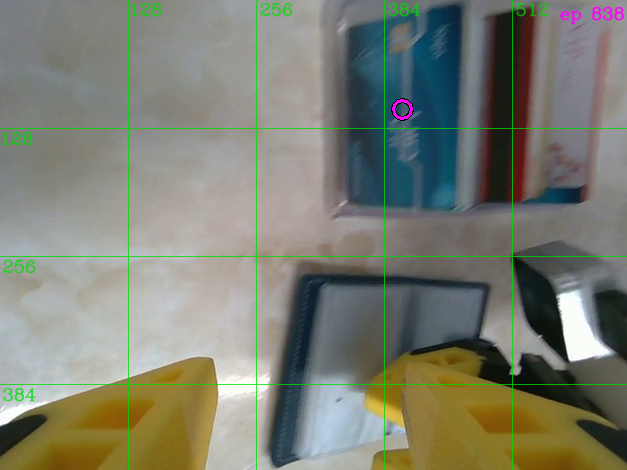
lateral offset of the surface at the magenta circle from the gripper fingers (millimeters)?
Just about 42 mm right.

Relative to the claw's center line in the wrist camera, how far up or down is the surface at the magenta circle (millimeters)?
Approximately 48 mm up.

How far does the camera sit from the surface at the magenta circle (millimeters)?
177 mm.

